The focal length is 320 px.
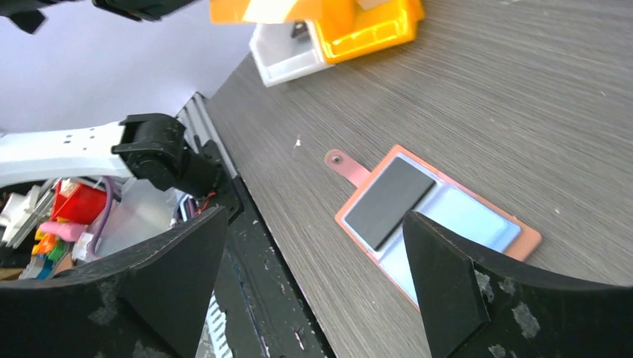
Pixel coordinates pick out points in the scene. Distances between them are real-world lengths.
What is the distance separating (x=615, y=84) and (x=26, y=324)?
0.353 m

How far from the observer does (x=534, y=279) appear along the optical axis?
0.069 metres

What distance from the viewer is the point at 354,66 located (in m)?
0.443

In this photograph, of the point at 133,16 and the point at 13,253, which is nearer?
the point at 133,16

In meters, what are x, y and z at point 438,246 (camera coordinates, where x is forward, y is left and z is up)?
(0.106, -0.040, -0.022)

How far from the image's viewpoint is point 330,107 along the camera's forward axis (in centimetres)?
43.6

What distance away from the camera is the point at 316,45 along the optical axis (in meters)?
0.422

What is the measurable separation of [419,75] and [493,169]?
0.486 feet

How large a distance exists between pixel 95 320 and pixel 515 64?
1.183 feet

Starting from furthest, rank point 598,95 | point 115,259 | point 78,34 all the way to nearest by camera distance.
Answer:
point 78,34, point 598,95, point 115,259

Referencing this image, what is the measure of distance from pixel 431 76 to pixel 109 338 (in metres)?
0.367

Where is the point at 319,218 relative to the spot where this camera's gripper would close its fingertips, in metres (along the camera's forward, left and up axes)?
(0.217, -0.005, -0.026)

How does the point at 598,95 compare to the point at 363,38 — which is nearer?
the point at 598,95

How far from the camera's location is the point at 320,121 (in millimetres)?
436

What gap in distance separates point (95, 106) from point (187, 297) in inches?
27.76

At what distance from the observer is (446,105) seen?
0.330 meters

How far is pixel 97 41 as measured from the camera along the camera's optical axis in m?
0.592

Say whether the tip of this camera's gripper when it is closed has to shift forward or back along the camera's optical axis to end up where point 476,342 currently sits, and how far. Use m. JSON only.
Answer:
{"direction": "back", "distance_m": 0.068}

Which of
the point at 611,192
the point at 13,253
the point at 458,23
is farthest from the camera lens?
the point at 13,253

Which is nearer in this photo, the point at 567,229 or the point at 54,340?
the point at 54,340

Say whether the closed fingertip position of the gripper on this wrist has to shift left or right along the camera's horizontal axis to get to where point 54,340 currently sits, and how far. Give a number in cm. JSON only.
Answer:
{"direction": "left", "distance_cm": 4.4}

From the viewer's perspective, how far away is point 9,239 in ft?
3.659

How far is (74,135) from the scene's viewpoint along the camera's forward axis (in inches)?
16.20

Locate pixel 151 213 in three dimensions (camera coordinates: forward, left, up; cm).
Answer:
(61.5, 31.9, -6.4)

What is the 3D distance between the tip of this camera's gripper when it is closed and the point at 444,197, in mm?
174

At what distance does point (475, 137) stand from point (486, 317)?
0.831ft

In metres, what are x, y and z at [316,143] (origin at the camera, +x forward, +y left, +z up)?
(0.423, 0.003, 0.048)
